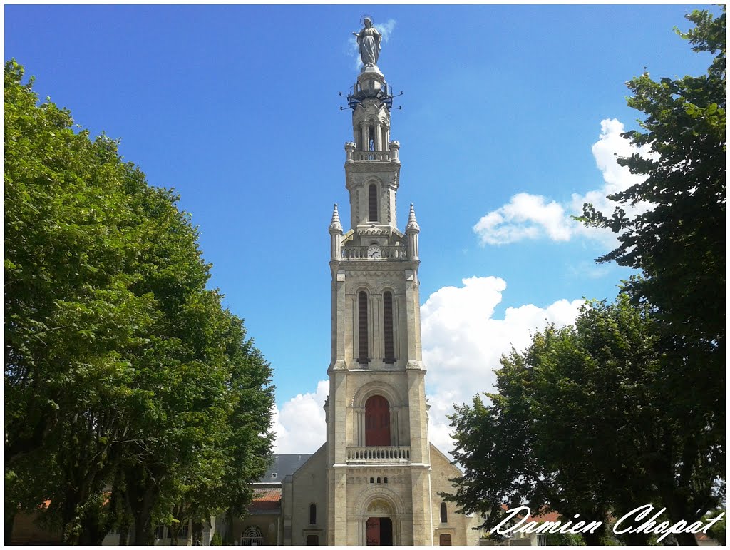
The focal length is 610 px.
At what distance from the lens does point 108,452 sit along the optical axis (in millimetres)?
22297

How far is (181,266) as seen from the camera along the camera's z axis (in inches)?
850

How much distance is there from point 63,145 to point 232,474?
19885mm

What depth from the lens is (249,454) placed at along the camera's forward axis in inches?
1273

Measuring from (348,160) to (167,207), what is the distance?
23.8 m

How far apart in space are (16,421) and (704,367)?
1749cm

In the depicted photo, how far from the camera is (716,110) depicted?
491 inches

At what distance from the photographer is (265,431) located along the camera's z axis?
38281mm

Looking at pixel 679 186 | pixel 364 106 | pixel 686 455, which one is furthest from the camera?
pixel 364 106

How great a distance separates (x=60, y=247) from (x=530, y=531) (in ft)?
53.5

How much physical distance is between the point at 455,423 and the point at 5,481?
21.8 m

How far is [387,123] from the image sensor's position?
48.8 m

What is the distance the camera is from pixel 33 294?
14461 millimetres

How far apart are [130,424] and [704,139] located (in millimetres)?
18326

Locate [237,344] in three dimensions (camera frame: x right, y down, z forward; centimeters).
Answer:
(-652, 352, 3130)

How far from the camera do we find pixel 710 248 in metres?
13.6

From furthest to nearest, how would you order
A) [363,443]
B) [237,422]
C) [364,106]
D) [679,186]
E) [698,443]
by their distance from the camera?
1. [364,106]
2. [363,443]
3. [237,422]
4. [698,443]
5. [679,186]

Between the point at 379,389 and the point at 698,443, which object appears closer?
the point at 698,443

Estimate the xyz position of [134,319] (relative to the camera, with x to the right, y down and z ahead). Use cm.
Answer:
(-615, 120, 1638)

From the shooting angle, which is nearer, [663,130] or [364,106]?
[663,130]

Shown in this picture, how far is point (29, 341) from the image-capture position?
13594 millimetres

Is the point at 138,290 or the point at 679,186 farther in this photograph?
the point at 138,290

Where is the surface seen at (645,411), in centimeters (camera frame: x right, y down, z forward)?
(982, 476, 2150)
